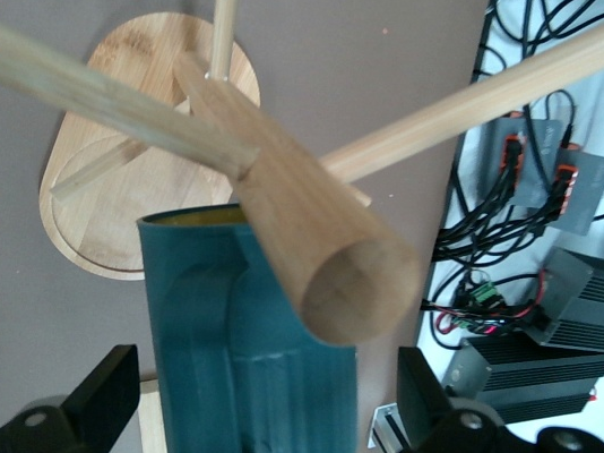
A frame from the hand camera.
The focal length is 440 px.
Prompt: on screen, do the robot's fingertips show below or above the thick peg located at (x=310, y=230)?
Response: below

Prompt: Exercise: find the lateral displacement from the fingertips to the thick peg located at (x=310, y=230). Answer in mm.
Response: right 13

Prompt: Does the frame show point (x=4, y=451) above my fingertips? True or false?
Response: false

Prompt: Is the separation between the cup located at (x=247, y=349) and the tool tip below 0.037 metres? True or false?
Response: false

